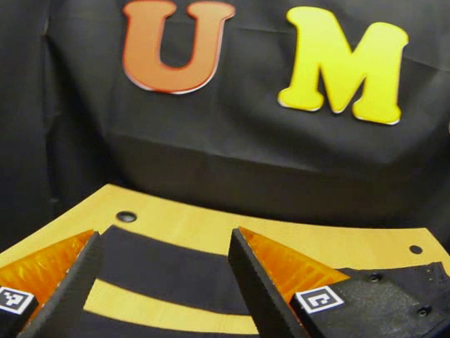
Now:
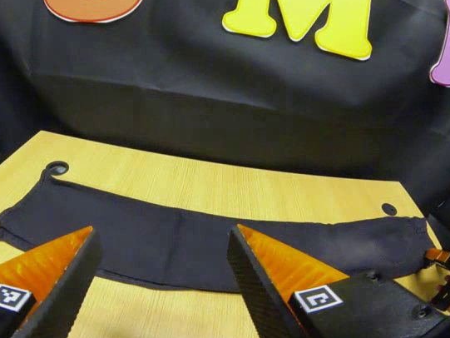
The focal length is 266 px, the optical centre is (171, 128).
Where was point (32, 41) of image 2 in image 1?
[111, 103]
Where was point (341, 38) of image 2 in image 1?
[375, 107]
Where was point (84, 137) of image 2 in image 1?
[149, 194]
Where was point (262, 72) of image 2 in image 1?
[309, 140]
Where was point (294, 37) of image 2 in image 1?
[337, 109]
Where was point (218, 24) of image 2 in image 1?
[275, 99]
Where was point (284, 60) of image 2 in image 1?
[328, 129]
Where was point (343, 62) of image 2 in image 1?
[377, 127]
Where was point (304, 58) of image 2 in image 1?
[345, 127]
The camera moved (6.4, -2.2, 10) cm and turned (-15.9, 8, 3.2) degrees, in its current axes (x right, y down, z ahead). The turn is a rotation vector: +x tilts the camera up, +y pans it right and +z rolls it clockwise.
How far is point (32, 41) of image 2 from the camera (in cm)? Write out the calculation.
Same point in image 1: (111, 103)
Lens distortion: too large to triangulate
Depth by eye ≈ 56.1 cm
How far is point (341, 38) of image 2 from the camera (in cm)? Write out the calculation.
Same point in image 1: (375, 107)
Lens distortion: too large to triangulate
Depth by eye ≈ 46.3 cm
